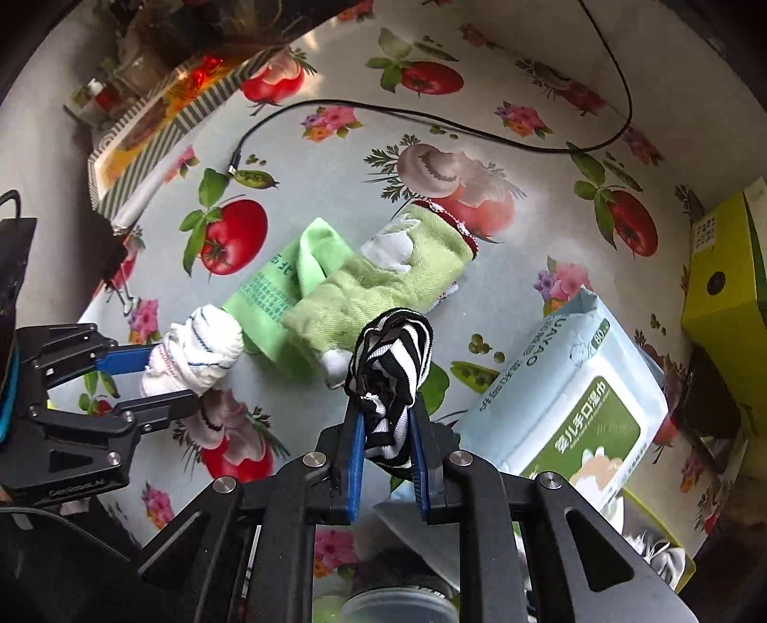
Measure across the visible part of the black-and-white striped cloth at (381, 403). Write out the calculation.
Real size: about 6.2 cm
Edges: (371, 459), (399, 308)
Apparent size = sqrt((399 - 371)^2 + (459 - 308)^2) = 154 px
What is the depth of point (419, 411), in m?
0.106
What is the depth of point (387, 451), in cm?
10.7
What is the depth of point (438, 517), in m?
0.068
